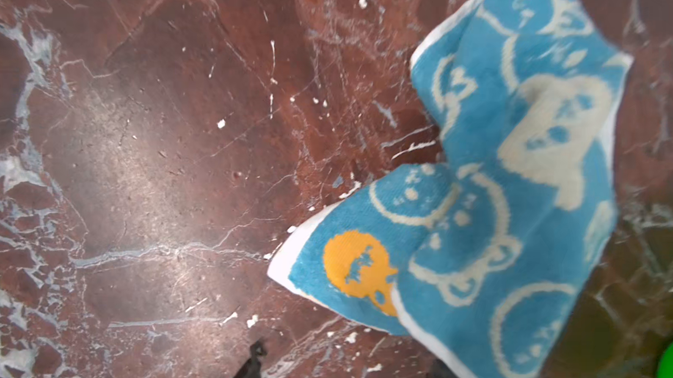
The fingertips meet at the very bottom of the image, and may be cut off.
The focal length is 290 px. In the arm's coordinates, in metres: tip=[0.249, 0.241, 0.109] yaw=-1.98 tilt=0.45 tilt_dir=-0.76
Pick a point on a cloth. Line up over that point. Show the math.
Cloth: at (456, 254)
Spot straight below the gripper: (315, 288)
Offset right in the picture ~ 0.056 m
Offset up in the picture ~ 0.030 m
Picture right, in the arm's axes = (cos(yaw), sin(yaw)) = (cos(-1.98), sin(-1.98)) = (-0.398, -0.917)
Picture up, in the arm's axes = (-sin(yaw), cos(yaw)) = (0.917, -0.398)
Move = offset right * picture right + offset up * picture up = 0.056 * (-0.398, -0.917) + 0.030 * (0.917, -0.398) = (0.005, -0.063) m
New position = tip + move = (0.249, 0.241) + (0.005, -0.063) = (0.254, 0.178) m
Length of the move = sqrt(0.005**2 + (-0.063)**2) = 0.063 m
Lined up before the move (within 0.02 m)? 0.063 >= 0.02, so no
